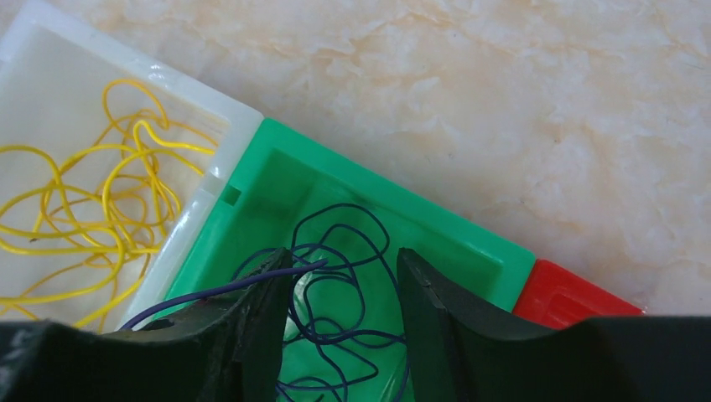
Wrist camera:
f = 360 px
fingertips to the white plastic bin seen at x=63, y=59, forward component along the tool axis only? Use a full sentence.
The gripper's remaining advance to be level with the white plastic bin seen at x=63, y=59 is 80 millimetres.
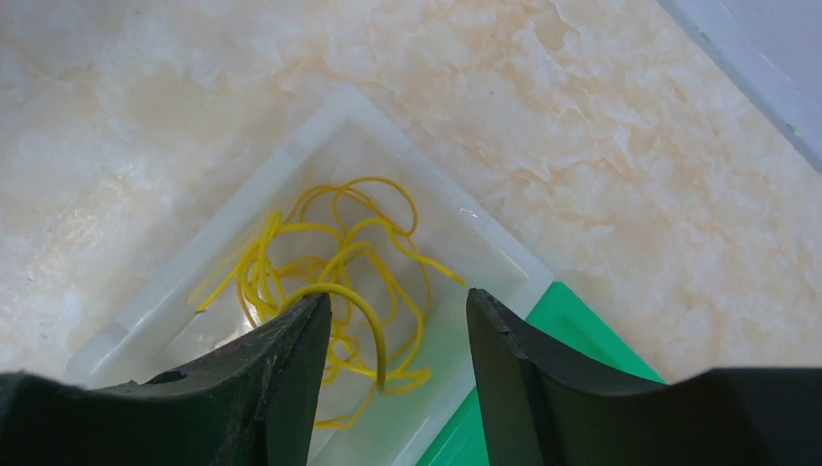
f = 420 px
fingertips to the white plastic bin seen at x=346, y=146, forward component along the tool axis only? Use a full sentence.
The gripper's remaining advance to be level with the white plastic bin seen at x=346, y=146 is 62 millimetres.
